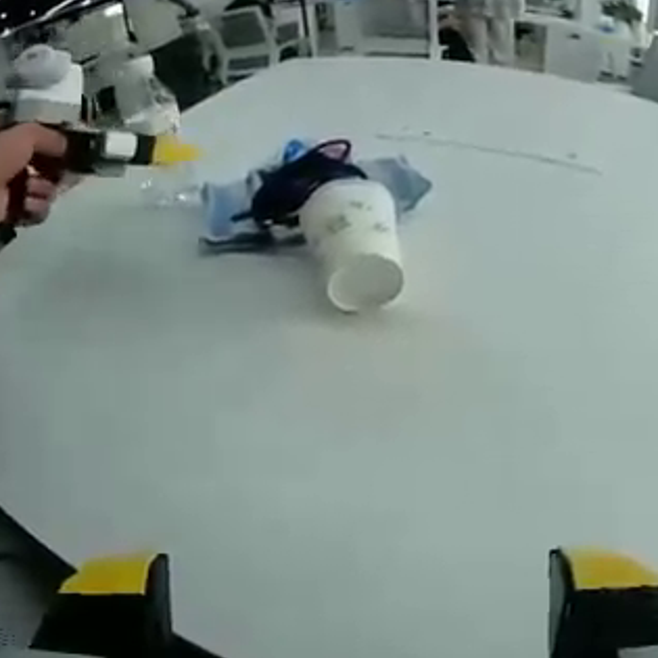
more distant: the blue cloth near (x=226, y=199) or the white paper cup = the blue cloth
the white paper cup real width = 5.7 cm
